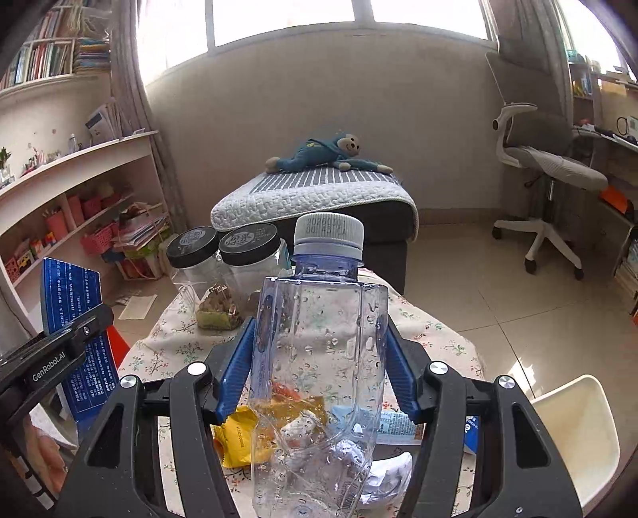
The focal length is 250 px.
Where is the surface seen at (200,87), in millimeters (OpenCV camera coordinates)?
(-604, -876, 911)

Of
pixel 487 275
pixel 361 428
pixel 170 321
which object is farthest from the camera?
pixel 487 275

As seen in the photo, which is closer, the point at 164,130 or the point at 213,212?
the point at 213,212

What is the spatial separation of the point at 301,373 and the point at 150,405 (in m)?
0.06

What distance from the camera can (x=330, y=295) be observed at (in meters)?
0.09

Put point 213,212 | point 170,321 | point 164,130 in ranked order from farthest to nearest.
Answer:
1. point 164,130
2. point 213,212
3. point 170,321

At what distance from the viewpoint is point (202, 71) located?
86.3 centimetres

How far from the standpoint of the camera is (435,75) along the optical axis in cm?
83.0

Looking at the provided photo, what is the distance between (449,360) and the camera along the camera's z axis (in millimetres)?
294

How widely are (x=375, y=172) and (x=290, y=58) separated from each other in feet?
2.41

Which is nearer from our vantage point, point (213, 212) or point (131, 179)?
point (213, 212)

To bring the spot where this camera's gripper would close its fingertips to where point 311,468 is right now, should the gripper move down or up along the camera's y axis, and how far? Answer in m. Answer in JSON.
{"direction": "down", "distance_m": 0.050}

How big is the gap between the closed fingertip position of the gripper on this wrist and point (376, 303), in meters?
0.04

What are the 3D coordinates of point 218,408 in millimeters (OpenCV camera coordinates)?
(-32, 46, 63)

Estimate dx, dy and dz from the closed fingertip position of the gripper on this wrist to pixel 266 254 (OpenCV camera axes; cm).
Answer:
(-7.3, -4.5, 19.8)

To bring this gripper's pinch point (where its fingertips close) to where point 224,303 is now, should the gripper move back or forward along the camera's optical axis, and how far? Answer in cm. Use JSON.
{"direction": "forward", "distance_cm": 25.7}

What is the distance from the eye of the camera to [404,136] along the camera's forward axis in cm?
102.3

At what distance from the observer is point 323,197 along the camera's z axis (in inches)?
23.54

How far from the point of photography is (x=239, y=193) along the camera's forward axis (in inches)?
27.66

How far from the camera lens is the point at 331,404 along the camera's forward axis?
85mm

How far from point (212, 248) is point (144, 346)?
262 mm

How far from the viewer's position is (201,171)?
1160mm

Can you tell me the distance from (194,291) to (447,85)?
1.31m

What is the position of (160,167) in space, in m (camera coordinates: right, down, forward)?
(-0.860, -0.501, 1.062)

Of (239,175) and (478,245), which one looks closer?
(478,245)

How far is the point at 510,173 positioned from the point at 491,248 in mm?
474

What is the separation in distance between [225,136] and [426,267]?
3.661 ft
